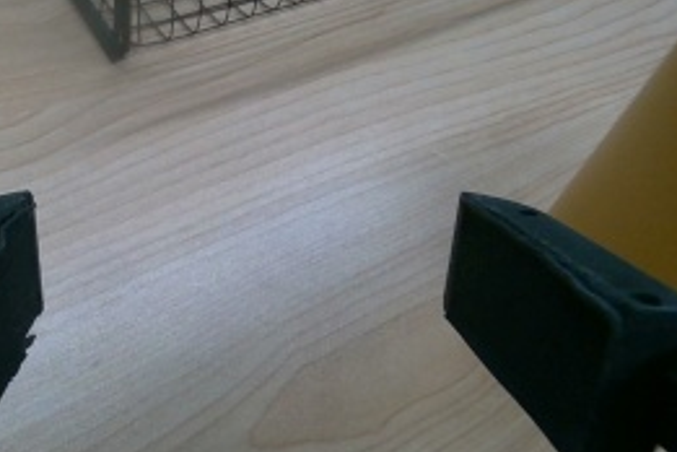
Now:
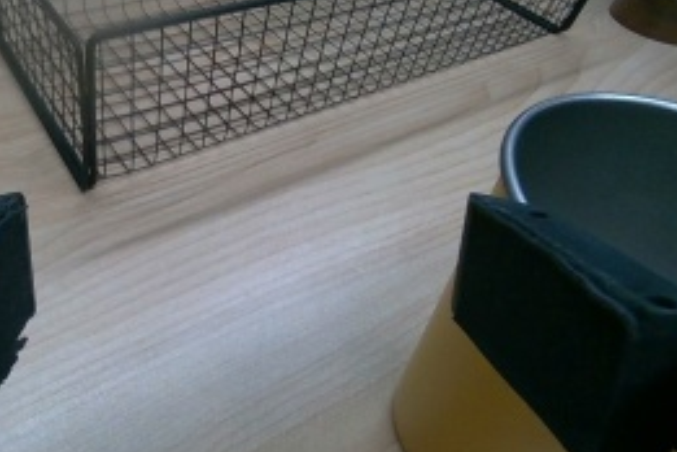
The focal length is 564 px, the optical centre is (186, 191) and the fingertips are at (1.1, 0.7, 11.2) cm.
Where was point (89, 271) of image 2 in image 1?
[123, 149]
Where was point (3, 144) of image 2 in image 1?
[18, 8]
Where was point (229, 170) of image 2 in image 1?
[285, 41]
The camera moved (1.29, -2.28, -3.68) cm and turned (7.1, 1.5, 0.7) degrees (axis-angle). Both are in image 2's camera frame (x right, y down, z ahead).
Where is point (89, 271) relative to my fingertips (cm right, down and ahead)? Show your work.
In image 1: (123, 149)
Lens distortion: small
With the camera's turn undone = (123, 149) rotated by (-7.1, -1.5, -0.7) degrees = (108, 220)
Disparity in y = 220 − 271 = -51 px
Pixels from centre = 220 − 191 = 29 px
Depth = (focal length × move down − pixels from centre × move ahead) / disparity = (564 × (-2.28) − 29 × (-3.68)) / (-51) = (-1285.92 − (-106.72)) / (-51) = -1179.2 / (-51) = 23.1 cm
Right of the camera = (x − centre x) × depth / focal length = (89 − 186) × 23.1 / 564 = -4.0 cm
Down from the camera = (y − centre y) × depth / focal length = (271 − 191) × 23.1 / 564 = 3.3 cm
From the fingertips = (right, down, depth) − fingertips = (-4.0, 3.3, 23.1) − (1.1, 0.7, 11.2) = (-5.1, 2.6, 11.9) cm
Is that point where the fingertips would close? no
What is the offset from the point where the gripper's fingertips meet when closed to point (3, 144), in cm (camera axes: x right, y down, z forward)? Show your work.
In image 1: (18, 8)
Lens distortion: small
With the camera's turn undone = (18, 8) rotated by (-7.1, -1.5, -0.7) degrees = (6, 84)
Disparity in y = 84 − 144 = -60 px
Pixels from centre = 84 − 191 = -107 px
Depth = (focal length × move down − pixels from centre × move ahead) / disparity = (564 × (-2.28) − (-107) × (-3.68)) / (-60) = (-1285.92 − 393.76) / (-60) = -1679.68 / (-60) = 28.0 cm
Right of the camera = (x − centre x) × depth / focal length = (3 − 186) × 28.0 / 564 = -9.1 cm
Down from the camera = (y − centre y) × depth / focal length = (144 − 191) × 28.0 / 564 = -2.3 cm
From the fingertips = (right, down, depth) − fingertips = (-9.1, -2.3, 28.0) − (1.1, 0.7, 11.2) = (-10.2, -3.0, 16.8) cm
Is that point where the fingertips would close? no
